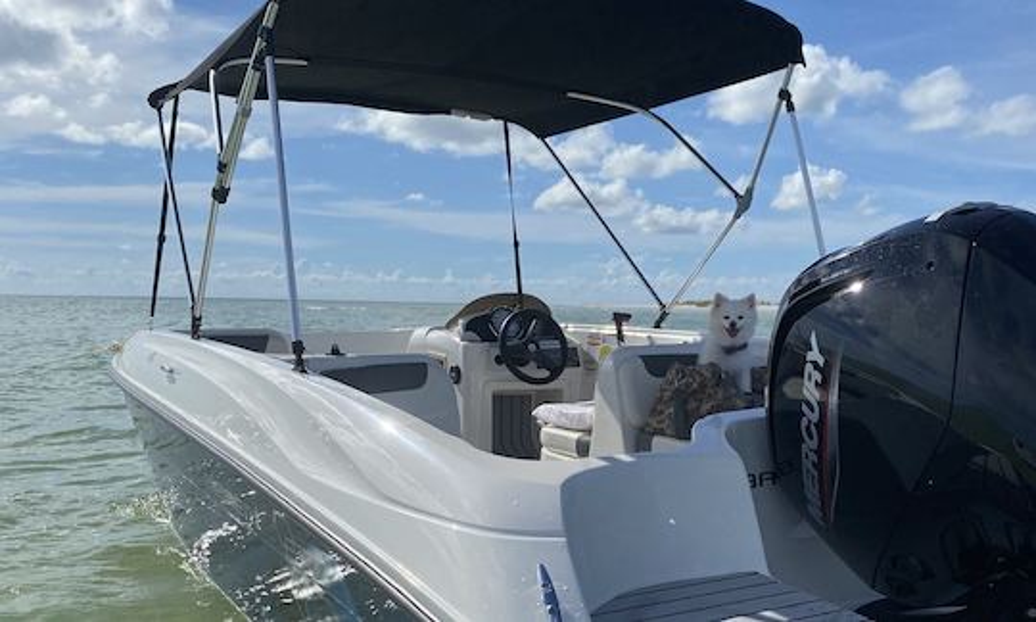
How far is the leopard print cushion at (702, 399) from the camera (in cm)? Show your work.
Endpoints: (654, 402), (761, 402)
Actual size ≈ 34.4 cm
Size in pixels = 761 - 654 = 107 px
Focal length ≈ 930 px
Depth = focal length · actual size / size in pixels = 930 · 34.4 / 107 = 299.0 cm
